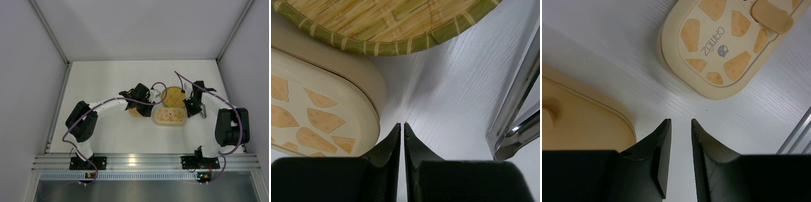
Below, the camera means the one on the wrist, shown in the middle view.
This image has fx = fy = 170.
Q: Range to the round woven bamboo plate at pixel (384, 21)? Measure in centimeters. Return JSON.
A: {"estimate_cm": 10.4}
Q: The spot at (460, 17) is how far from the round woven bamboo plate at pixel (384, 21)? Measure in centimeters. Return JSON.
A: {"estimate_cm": 4.7}
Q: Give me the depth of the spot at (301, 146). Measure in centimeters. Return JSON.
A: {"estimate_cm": 13.1}
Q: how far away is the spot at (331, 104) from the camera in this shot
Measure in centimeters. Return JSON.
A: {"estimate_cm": 10.0}
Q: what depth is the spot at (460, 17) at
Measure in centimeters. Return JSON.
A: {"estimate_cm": 9.4}
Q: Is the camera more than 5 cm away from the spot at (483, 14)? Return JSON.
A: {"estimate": true}
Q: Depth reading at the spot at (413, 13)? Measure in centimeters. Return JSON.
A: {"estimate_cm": 10.0}
